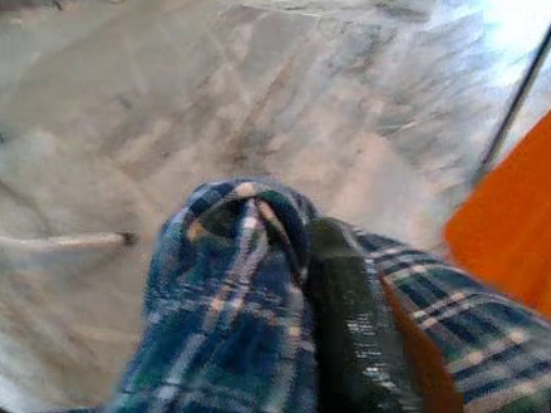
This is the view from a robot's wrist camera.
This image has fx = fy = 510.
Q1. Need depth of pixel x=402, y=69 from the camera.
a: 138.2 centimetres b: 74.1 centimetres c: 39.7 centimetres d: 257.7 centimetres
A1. a: 138.2 centimetres

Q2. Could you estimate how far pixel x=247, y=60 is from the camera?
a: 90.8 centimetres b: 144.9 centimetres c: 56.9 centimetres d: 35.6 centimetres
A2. b: 144.9 centimetres

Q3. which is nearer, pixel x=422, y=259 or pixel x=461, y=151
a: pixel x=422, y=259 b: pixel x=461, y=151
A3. a: pixel x=422, y=259

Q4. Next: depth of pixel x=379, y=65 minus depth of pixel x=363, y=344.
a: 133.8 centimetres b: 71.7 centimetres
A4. a: 133.8 centimetres

